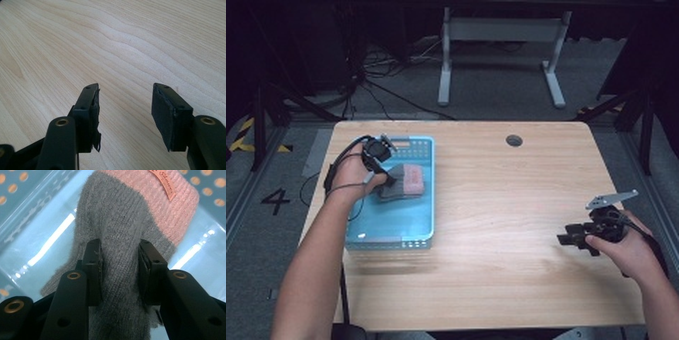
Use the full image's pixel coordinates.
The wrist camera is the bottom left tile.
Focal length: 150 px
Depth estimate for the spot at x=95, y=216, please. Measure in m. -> 0.112 m.
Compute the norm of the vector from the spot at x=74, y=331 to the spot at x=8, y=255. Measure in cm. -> 15.4 cm.
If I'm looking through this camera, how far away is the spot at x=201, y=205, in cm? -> 17.1 cm.
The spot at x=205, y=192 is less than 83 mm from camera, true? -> No.
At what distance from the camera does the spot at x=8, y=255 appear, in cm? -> 16.0 cm.
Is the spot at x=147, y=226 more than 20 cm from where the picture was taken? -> No.
